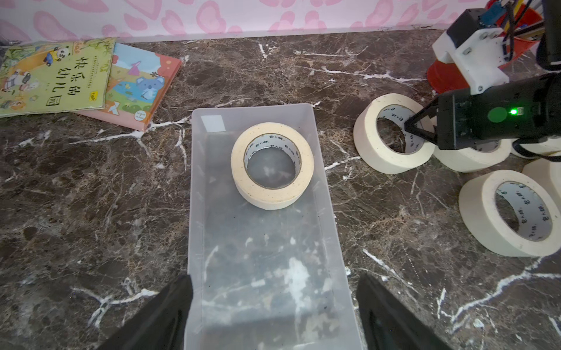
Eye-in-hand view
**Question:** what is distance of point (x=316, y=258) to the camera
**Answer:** About 26.9 centimeters

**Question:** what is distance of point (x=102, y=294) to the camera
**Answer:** About 23.9 centimeters

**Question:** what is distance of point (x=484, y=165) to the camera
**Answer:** About 30.5 centimeters

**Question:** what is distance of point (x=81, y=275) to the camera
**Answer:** About 24.4 centimeters

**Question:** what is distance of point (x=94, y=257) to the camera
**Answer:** About 25.2 centimeters

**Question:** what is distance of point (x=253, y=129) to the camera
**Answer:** About 28.4 centimeters

